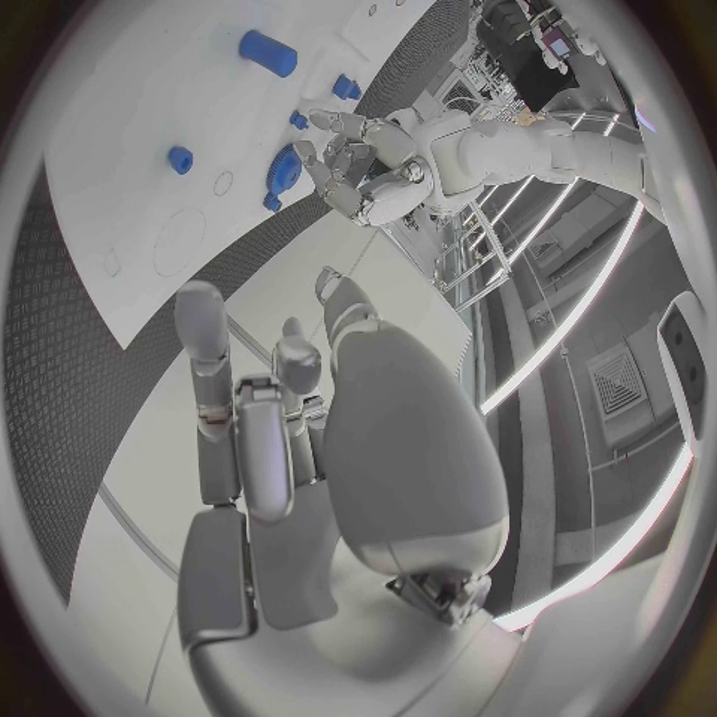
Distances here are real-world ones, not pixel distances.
* **point column 238, row 320–point column 309, row 138 distance:** 94.1cm
* **straight-line distance point column 302, row 280 to point column 490, row 312:** 322.6cm
* **point column 306, row 187 z distance from camera:** 33.4cm
* **nearest pick (point column 238, row 320, point column 309, row 138):** point column 309, row 138
* **point column 257, row 353-point column 369, row 284 closer to camera:** point column 257, row 353
* **point column 490, row 312 depth from viewpoint:** 294.6cm
* **range to point column 302, row 280:** 113.4cm
